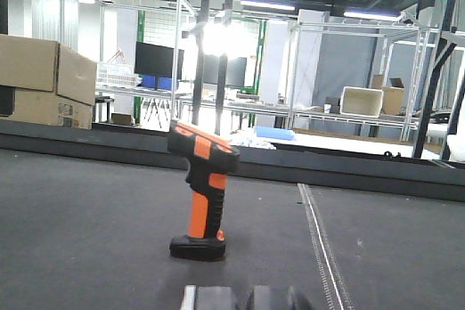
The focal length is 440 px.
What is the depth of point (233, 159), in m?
0.544
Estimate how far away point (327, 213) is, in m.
0.875
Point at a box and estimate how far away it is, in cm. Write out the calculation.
Position in the image: (49, 77)
Edges: (19, 121), (29, 38)
Size in pixels = sqrt((29 - 19)^2 + (121 - 38)^2) = 84 px
Physical size: about 20.8 cm
Distance from the camera = focal length * physical size / size in pixels = 440 * 20.8 / 84 = 109.0 cm
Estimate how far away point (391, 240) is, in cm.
75.0
